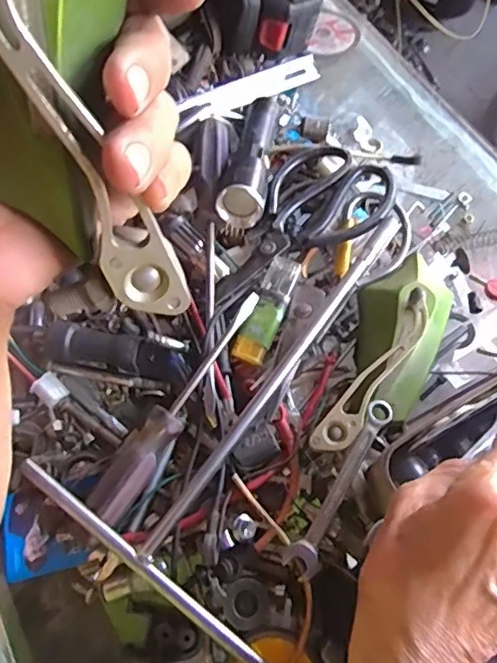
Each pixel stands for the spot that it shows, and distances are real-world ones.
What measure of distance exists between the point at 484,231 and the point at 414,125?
0.423 feet

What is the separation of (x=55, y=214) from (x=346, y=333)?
27.9 cm

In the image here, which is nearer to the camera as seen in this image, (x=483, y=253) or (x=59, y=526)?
(x=59, y=526)

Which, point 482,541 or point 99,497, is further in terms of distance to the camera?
point 99,497

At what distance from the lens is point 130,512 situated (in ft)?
1.13

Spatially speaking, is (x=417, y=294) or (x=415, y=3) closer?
(x=417, y=294)

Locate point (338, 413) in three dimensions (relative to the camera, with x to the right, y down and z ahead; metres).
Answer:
(0.057, 0.051, 0.346)

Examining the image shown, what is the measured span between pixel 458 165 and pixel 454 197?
0.136ft

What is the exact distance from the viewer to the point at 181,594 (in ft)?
1.03

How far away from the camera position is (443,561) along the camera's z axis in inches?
9.43

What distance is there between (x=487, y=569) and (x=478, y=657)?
0.04m

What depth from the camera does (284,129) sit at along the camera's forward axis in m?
0.51

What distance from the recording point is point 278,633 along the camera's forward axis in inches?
12.47

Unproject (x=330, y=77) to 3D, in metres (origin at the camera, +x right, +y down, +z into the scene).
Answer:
(0.082, -0.251, 0.535)

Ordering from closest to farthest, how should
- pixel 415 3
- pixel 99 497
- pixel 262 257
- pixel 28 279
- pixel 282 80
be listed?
pixel 28 279 → pixel 99 497 → pixel 262 257 → pixel 282 80 → pixel 415 3

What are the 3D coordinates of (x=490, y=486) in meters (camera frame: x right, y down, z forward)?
(0.105, 0.067, 0.239)

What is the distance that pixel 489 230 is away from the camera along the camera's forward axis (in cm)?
45.8

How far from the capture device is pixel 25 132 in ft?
0.51

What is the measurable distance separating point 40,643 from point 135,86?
1.080ft

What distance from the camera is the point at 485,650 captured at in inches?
9.47

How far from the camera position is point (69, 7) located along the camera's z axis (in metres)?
0.14

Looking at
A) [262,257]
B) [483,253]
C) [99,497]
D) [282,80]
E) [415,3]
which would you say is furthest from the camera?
[415,3]

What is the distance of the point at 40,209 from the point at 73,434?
0.24 metres
